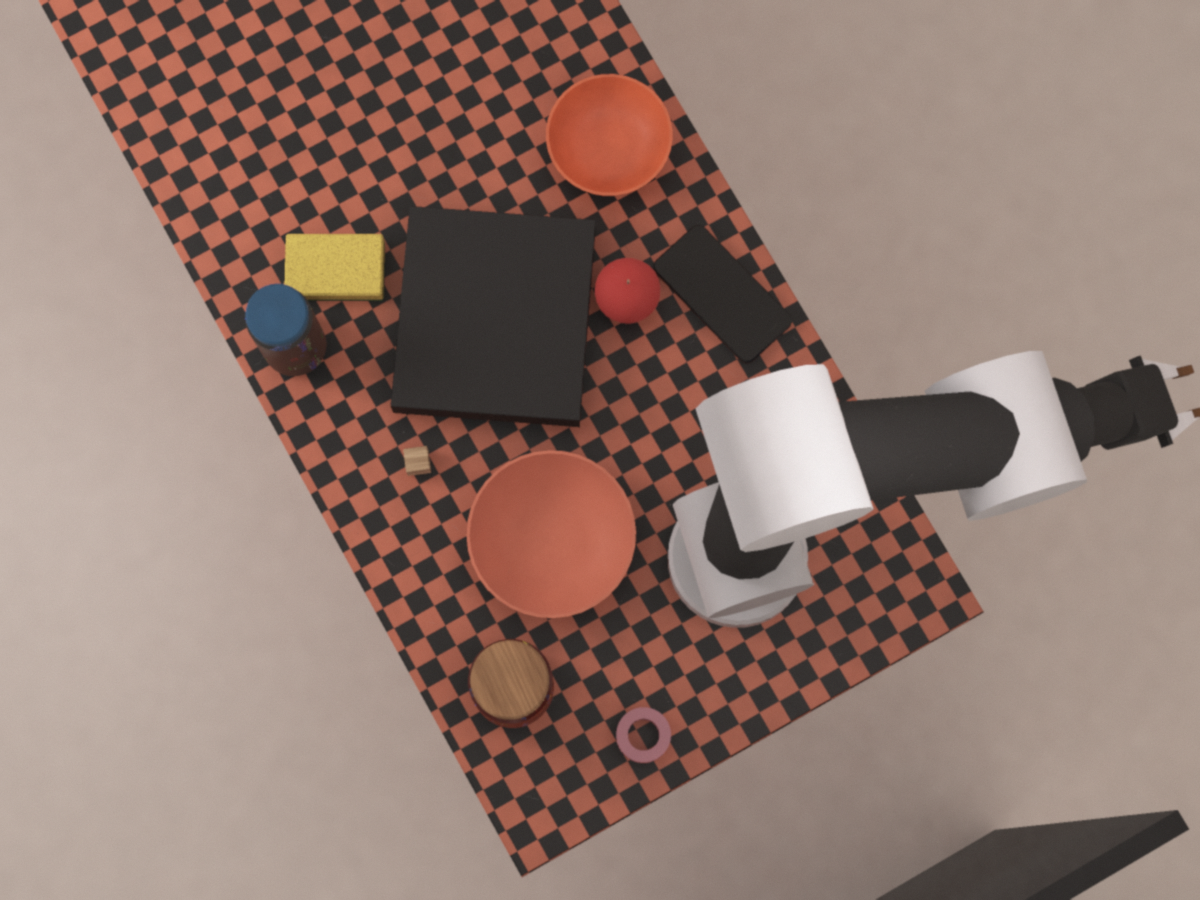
- Straight-line distance, the bowl at (551, 534) to the cube at (417, 460)?
- Estimated: 0.16 m.
- Looking at this photo, what's the depth of the surface at (143, 506)?
- Approximately 3.13 m.
- Looking at this photo, what's the depth of the phone at (722, 294)?
- It's about 2.42 m away.
- depth of the cube at (417, 460)
- I'd estimate 2.38 m.
